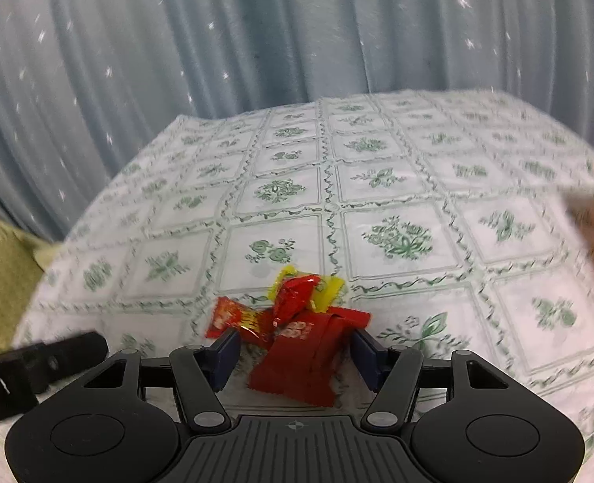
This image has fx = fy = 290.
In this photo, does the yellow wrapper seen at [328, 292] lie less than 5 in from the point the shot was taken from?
no
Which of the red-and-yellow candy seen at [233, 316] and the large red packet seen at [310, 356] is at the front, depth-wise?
The large red packet.
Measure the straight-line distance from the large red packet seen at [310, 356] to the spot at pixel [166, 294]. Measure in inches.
Looks like 5.9 in.
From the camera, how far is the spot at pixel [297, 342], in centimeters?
About 13.6 cm.
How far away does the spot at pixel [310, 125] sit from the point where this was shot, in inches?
Maybe 17.2 in.
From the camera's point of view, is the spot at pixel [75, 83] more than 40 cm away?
yes
